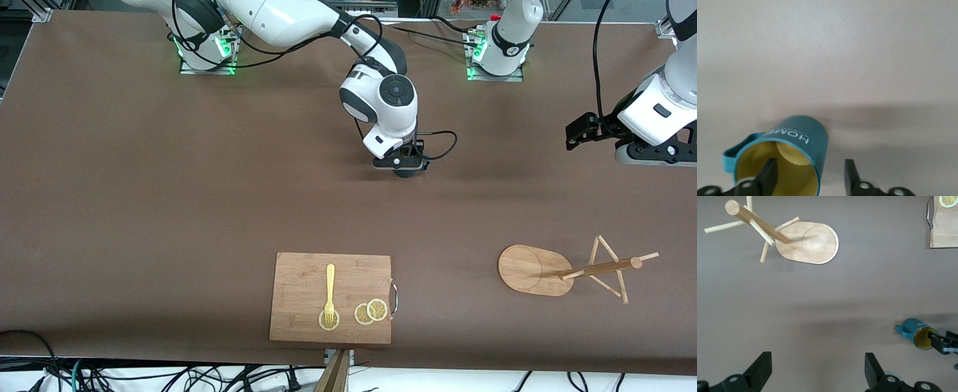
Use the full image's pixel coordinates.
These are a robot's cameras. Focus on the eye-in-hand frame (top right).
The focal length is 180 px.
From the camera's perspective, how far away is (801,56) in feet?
0.788

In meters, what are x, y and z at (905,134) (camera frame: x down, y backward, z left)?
(0.047, -0.239, -0.102)

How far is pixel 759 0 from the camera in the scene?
236 mm

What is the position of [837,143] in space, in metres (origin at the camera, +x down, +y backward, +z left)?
(0.062, -0.252, -0.014)

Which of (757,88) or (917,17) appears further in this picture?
(757,88)

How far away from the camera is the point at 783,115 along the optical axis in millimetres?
255

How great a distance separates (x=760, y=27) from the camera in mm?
241

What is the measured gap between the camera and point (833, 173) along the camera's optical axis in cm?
25.9

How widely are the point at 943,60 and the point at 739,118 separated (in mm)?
280

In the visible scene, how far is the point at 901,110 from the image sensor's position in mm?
236

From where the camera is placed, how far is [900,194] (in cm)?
10.1

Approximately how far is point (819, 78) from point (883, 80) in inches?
3.22

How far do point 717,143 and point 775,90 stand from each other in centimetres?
12.8

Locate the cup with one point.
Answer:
(782,169)

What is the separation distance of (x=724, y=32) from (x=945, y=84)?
295mm

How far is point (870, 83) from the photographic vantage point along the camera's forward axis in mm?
235

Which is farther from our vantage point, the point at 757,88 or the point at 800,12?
the point at 757,88
